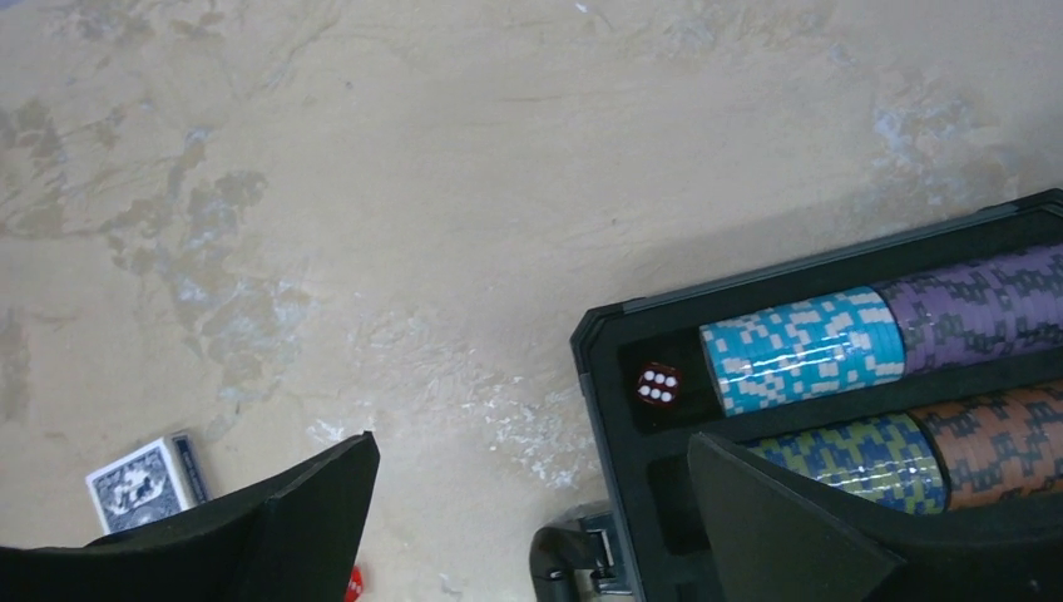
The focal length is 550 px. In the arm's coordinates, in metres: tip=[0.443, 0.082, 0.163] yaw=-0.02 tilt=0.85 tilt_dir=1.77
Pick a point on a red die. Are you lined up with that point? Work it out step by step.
Red die: pixel (658, 379)
Where the gripper would land, going straight down: (585, 409)
Offset right in the image ≈ 0.032 m
Offset up in the image ≈ 0.013 m
Image right, in the arm's axes = (cos(yaw), sin(yaw)) = (cos(-0.02), sin(-0.02)) = (1.000, -0.020)
Image up, in the arm's axes = (-sin(yaw), cos(yaw)) = (0.020, 1.000)
Move = offset right × image right + offset up × image up = 0.032 × (1.000, -0.020) + 0.013 × (0.020, 1.000) = (0.032, 0.012) m
Goal = tip + move = (0.443, 0.082) + (0.032, 0.012) = (0.475, 0.094) m
Length of the move = √(0.032² + 0.012²) = 0.034 m
Lined up (within 0.02 m)? 0.034 ≥ 0.02, so no
